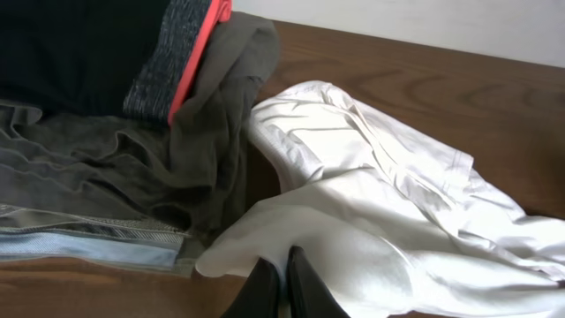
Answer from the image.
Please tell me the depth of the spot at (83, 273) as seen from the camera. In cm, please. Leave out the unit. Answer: 24.6
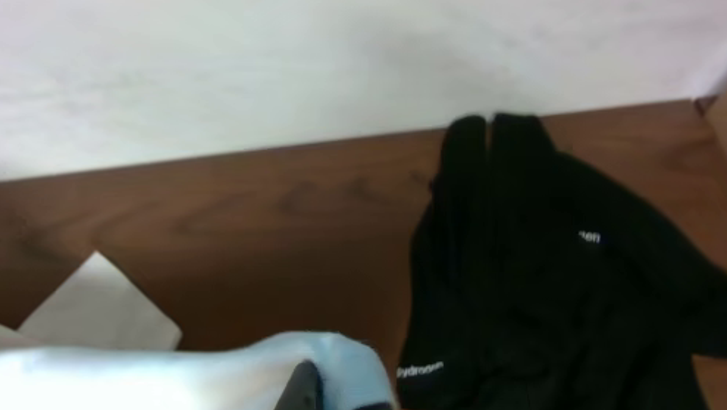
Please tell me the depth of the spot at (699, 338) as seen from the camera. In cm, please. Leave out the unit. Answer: 47.7
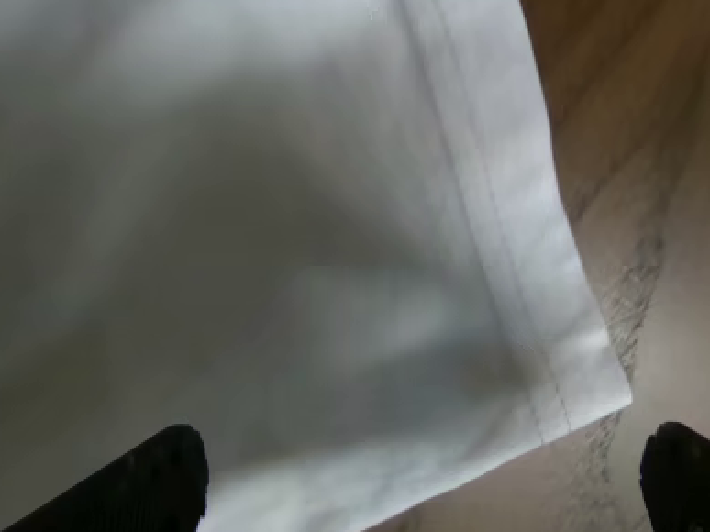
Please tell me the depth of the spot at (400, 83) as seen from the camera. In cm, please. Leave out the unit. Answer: 10.7
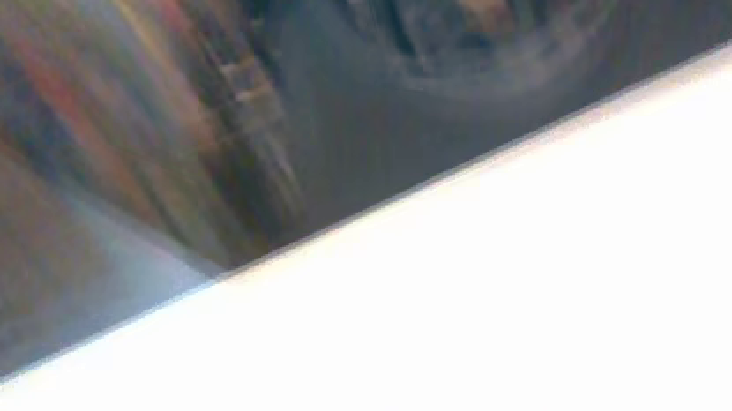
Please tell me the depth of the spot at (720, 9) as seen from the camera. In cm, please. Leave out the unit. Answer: 42.6
